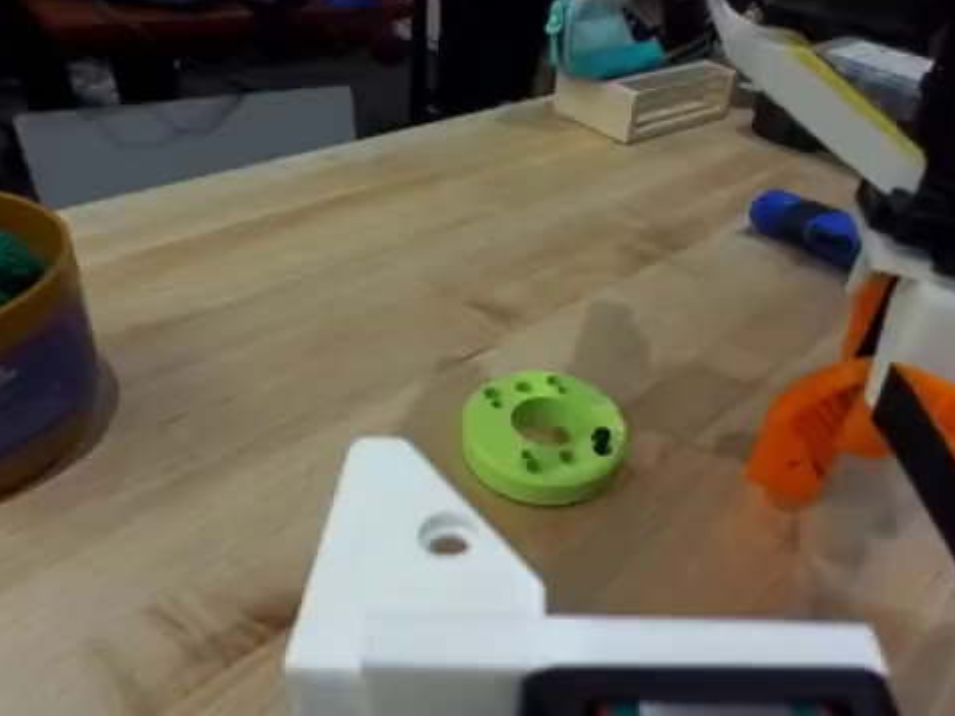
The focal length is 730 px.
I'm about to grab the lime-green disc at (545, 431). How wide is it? ~8.6 cm
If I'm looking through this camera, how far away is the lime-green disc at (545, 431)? ~40.9 cm
